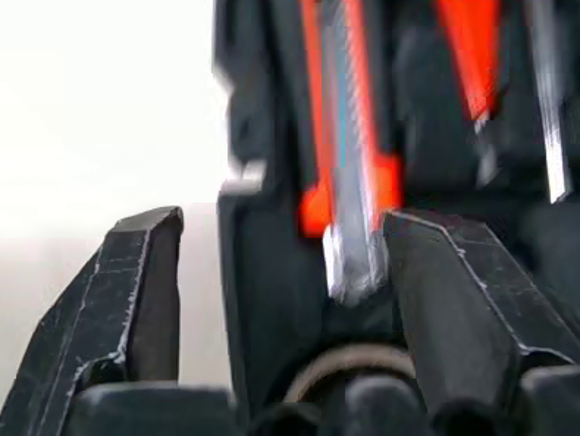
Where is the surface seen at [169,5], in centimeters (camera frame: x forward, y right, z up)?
(19.5, -4.1, 7.3)

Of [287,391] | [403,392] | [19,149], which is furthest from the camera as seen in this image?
[19,149]

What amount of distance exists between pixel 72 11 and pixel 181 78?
0.157 ft

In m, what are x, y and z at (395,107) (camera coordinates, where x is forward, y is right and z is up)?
(0.166, 0.030, 0.031)

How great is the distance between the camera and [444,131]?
0.543 feet

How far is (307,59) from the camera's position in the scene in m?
0.167

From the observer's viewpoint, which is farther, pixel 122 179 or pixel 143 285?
pixel 122 179

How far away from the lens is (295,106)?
16.6cm

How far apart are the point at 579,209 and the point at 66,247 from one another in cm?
14.9

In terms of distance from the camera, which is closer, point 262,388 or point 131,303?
point 131,303

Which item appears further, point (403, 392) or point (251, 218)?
point (251, 218)

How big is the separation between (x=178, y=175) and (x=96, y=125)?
0.111 ft

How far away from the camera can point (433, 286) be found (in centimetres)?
8.7

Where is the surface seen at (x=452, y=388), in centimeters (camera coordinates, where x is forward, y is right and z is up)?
(8.1, 2.2, -2.3)

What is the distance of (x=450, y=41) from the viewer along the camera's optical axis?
0.169 meters

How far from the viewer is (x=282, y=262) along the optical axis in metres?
0.157

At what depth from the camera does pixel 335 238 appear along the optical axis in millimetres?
156

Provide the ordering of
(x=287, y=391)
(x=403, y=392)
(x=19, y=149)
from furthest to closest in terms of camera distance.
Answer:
(x=19, y=149), (x=287, y=391), (x=403, y=392)

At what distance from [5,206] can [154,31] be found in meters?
0.077

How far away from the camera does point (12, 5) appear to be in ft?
0.648

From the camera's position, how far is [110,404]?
5.9 cm

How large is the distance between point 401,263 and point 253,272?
0.179 feet
